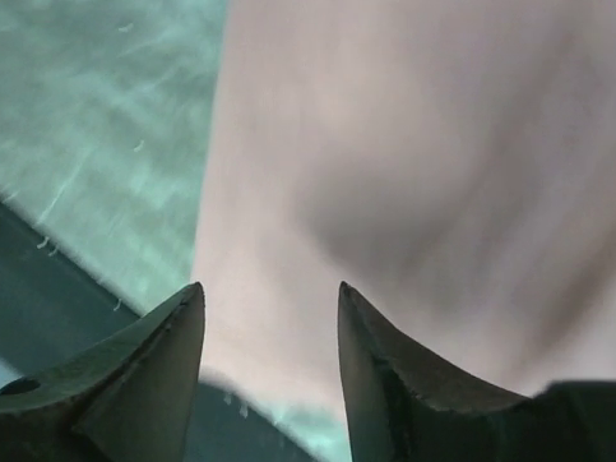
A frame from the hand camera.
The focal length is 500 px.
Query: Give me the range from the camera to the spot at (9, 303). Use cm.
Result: 28.2 cm
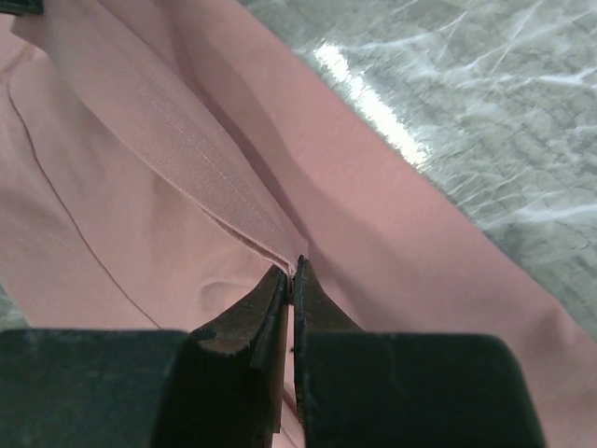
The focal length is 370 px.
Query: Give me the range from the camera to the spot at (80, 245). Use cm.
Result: 21.2 cm
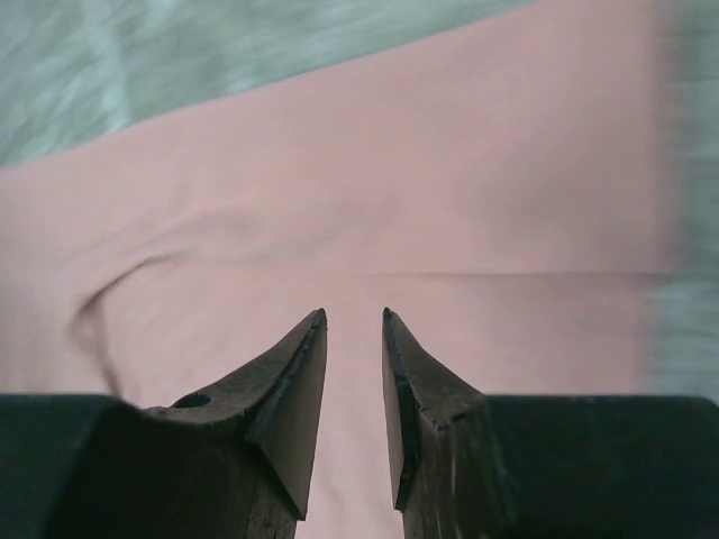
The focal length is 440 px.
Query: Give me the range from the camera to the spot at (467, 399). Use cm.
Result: 7.4 cm
